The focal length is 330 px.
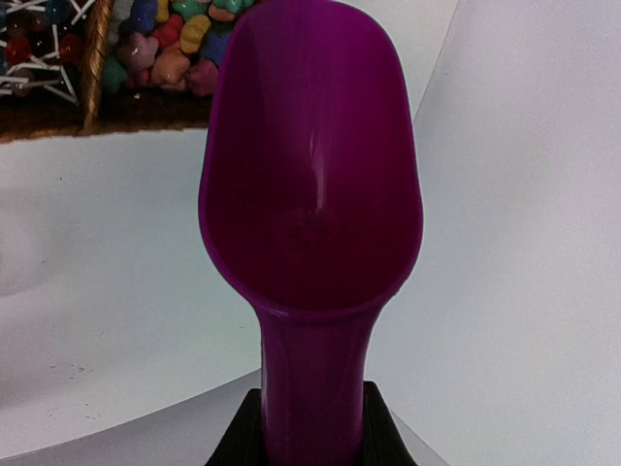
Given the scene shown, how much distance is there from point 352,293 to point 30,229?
0.224 meters

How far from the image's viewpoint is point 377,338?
55.0 cm

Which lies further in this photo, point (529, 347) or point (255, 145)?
point (529, 347)

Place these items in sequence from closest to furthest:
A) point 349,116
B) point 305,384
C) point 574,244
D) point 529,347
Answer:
point 305,384 → point 349,116 → point 574,244 → point 529,347

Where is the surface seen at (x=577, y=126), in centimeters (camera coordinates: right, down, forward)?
(31.0, -12.1, 27.5)

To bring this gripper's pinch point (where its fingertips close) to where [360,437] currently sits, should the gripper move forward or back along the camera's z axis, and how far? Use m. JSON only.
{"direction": "back", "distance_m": 0.028}

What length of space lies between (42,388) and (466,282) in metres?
0.528

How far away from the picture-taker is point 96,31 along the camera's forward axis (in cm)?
9.4

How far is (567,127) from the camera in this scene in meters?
0.285

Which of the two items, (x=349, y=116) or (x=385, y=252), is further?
(x=349, y=116)

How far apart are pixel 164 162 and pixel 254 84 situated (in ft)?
0.499

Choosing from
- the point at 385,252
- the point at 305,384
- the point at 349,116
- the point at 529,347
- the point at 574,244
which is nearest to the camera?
the point at 305,384

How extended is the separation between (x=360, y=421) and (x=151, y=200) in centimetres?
22.3

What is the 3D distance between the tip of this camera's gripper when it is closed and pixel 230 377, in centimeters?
44.4

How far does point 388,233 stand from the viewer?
3.43 inches

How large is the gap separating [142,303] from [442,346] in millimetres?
414

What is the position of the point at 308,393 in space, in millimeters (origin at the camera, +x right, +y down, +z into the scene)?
(1, 33, 63)

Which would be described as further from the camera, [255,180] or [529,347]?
[529,347]

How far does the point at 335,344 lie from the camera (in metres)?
0.065

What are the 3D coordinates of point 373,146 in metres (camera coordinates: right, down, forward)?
(0.021, -0.027, 0.099)

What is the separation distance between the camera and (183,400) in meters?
0.433

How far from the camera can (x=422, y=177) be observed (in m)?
0.440

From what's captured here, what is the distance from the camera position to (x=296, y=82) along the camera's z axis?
10.6cm

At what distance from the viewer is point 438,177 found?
0.423 metres

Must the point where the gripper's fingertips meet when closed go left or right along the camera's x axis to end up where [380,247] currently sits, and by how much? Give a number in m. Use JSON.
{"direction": "right", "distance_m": 0.021}

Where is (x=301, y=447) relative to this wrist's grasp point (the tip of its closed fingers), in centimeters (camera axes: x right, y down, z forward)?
(0.0, -0.6, -3.2)

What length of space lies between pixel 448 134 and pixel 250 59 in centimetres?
37.3
